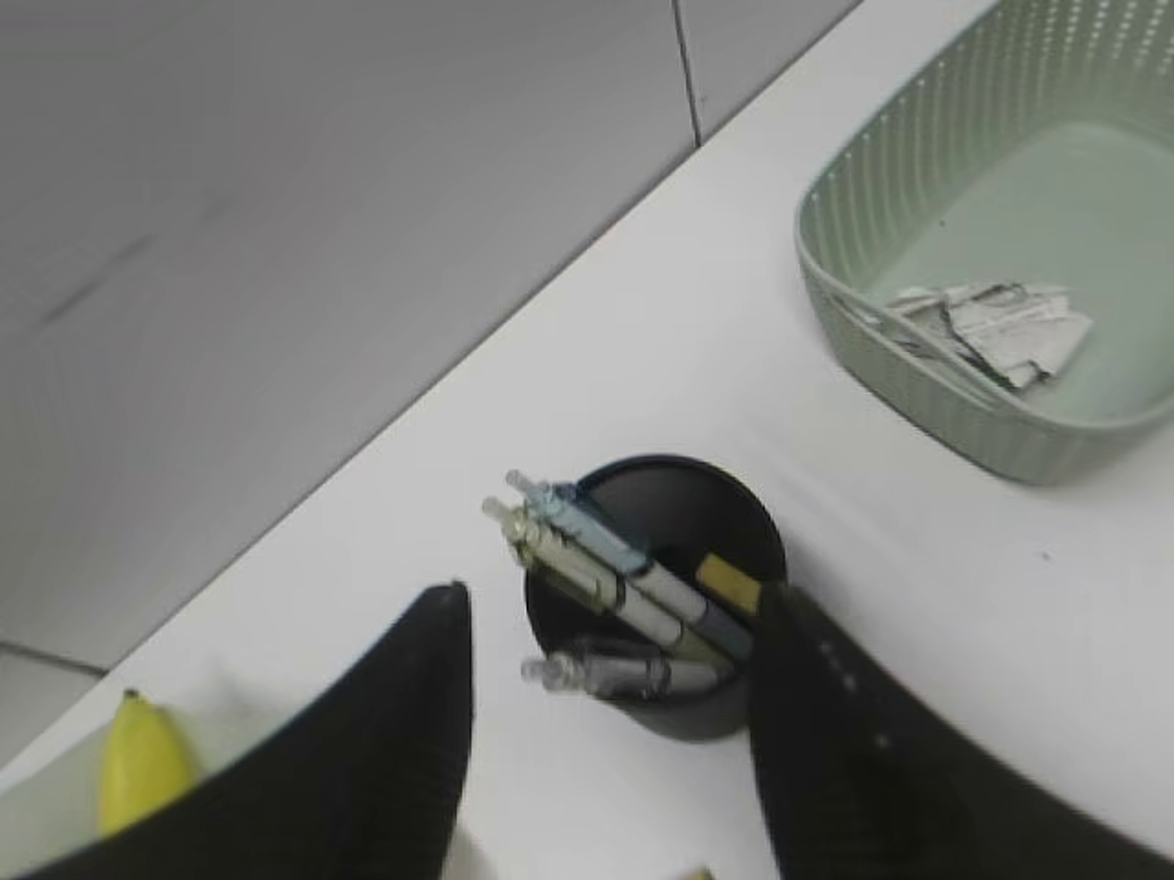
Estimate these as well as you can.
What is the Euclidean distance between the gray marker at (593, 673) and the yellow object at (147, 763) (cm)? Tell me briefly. Approximately 17.9 centimetres.
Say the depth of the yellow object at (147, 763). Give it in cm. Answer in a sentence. It's about 32.9 centimetres away.
